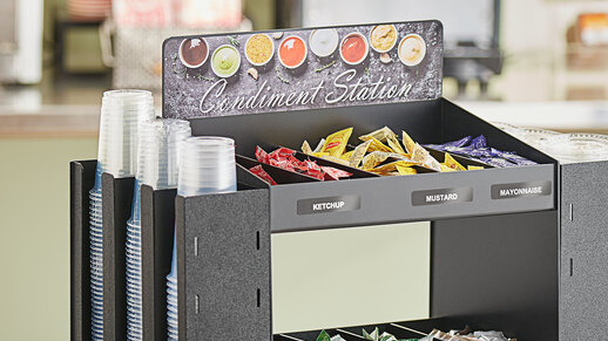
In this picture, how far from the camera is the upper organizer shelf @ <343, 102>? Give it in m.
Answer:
2.818
